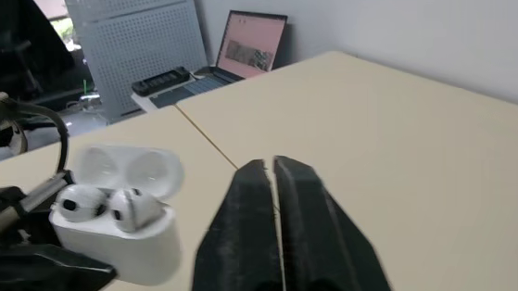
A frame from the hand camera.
Hey, how wide's the earbud at (134, 208) (mm)? Return JSON.
=> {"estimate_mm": 17}
